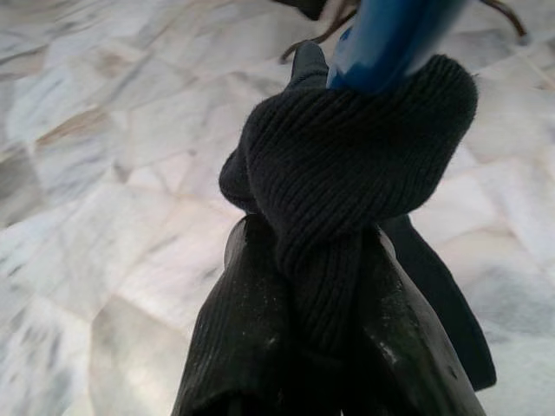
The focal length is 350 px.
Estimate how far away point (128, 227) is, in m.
0.937
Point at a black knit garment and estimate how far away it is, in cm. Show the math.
Location: (328, 164)
Opposite edges: (243, 128), (398, 215)
Span in pixels = sqrt((398 - 243)**2 + (215 - 128)**2) = 178 px
Real span ~ 3.1 cm
Distance = focal length * real span / span in pixels = 350 * 3.1 / 178 = 6.1 cm
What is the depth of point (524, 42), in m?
1.016
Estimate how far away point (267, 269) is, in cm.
6.1
